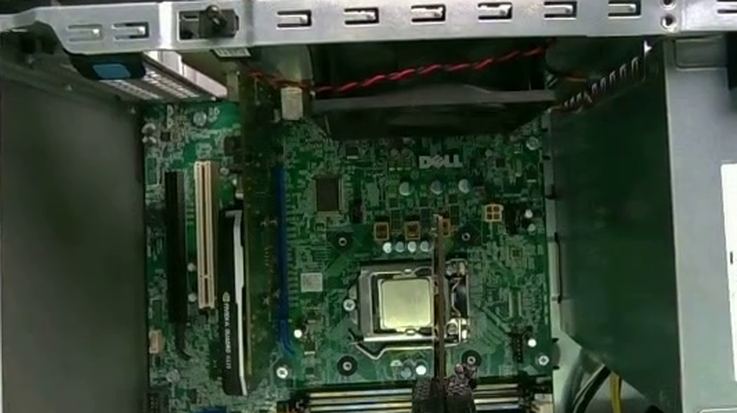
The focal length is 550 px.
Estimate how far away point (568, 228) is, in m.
0.321
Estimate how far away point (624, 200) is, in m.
0.239
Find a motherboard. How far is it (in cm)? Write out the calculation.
Position in the image: (291, 238)
Endpoints: (148, 291), (546, 279)
Apparent size = √((546 - 148)² + (291 - 279)²) = 398 px
Actual size ≈ 24.3 cm
Depth = focal length × actual size / apparent size = 550 × 24.3 / 398 = 33.6 cm
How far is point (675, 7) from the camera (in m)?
0.184
